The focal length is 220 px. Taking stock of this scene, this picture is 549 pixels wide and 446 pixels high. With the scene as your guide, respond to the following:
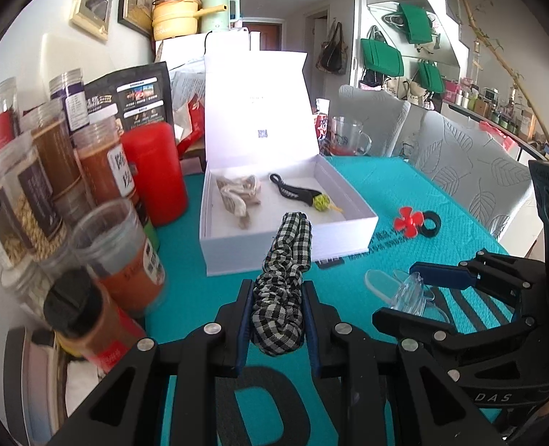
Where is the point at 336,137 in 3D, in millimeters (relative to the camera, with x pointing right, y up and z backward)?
(162, 223, -536)

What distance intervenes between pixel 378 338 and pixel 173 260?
26.7 centimetres

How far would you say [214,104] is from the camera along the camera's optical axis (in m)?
0.396

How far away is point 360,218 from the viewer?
305 mm

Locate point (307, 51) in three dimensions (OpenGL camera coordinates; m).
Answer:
(0.457, 2.411, -2.427)

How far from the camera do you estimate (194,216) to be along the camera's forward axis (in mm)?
350

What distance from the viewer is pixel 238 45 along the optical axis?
0.805 metres

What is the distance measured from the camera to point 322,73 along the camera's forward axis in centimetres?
228.5

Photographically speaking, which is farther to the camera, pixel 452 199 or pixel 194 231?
pixel 452 199

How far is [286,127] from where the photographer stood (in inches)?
16.37

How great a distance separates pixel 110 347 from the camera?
12.1 centimetres

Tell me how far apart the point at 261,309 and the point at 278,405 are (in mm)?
128

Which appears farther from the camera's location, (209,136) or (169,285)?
(209,136)

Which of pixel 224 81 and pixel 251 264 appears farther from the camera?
pixel 224 81

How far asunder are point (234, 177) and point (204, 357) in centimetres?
38.6

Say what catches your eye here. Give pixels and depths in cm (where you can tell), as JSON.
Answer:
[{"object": "red canister", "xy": [155, 172], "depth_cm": 27.6}, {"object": "black-and-white checked fabric roll", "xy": [285, 273], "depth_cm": 11.6}, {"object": "red propeller", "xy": [407, 221], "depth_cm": 32.0}, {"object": "white box", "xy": [240, 247], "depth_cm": 24.3}, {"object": "black ring", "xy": [430, 224]}]

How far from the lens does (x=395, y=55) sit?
4.501 feet

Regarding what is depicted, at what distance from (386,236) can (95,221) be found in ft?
1.303
